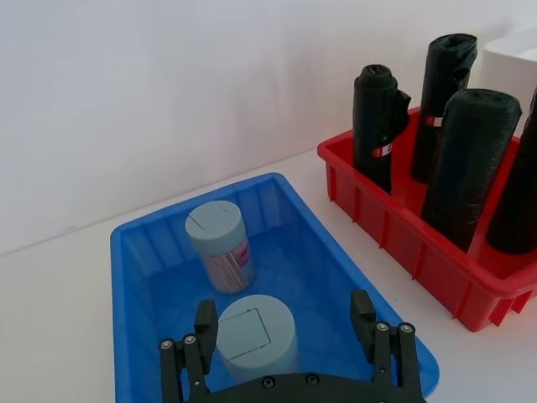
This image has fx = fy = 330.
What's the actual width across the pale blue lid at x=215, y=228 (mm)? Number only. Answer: 45
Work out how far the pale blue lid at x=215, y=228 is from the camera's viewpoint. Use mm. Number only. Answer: 271
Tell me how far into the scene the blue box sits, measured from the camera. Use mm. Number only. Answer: 329
